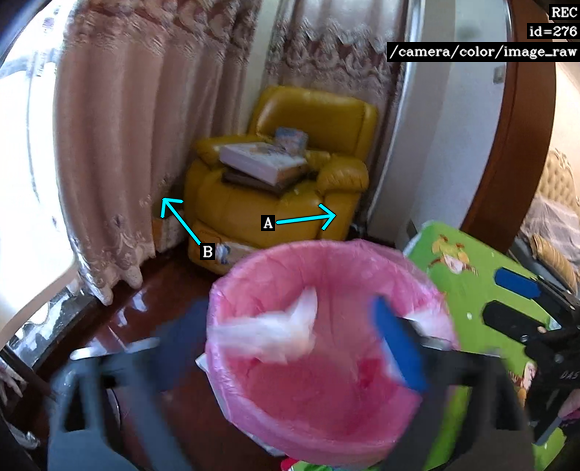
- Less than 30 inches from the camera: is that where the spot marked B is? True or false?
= false
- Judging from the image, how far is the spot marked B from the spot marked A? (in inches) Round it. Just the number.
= 35
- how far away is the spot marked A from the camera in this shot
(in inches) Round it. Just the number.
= 36
